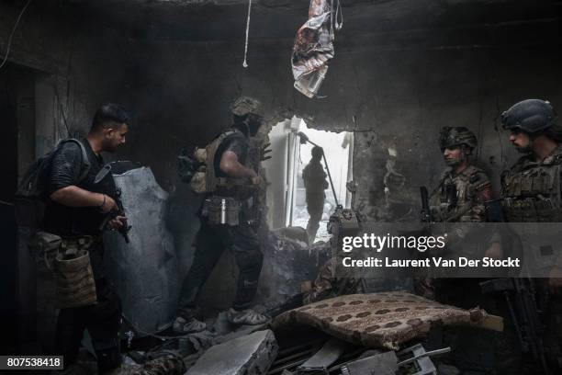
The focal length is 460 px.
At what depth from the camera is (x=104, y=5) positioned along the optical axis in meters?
5.09

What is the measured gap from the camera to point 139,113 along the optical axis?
6.32 meters

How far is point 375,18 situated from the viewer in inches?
206

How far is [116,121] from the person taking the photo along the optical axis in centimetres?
390

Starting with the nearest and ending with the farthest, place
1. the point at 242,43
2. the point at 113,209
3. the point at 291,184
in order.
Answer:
the point at 113,209 → the point at 242,43 → the point at 291,184

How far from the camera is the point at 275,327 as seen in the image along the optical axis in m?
4.14

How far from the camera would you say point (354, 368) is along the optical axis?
3.06 meters

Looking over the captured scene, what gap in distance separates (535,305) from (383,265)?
223cm

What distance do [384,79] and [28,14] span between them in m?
4.15

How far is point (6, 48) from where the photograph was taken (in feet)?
14.3

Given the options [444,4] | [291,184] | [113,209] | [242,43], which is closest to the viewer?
[113,209]

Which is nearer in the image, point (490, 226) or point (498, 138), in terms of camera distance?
point (490, 226)

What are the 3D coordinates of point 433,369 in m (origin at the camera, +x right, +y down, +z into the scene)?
(0.99, 1.18, 3.00)

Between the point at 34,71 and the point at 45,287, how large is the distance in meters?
2.28

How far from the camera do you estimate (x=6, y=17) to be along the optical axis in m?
4.38

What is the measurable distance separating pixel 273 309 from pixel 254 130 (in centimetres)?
220

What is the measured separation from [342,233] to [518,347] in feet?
7.02

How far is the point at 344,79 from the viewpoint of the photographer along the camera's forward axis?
6.18 metres

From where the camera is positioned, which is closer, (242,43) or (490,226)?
(490,226)

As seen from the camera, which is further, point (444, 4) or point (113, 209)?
point (444, 4)

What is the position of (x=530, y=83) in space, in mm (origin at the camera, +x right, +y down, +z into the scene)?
(2952, -1234, 5469)

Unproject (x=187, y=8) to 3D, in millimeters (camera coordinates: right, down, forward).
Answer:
(-1034, -1981, 5121)

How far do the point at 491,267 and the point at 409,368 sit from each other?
160 cm
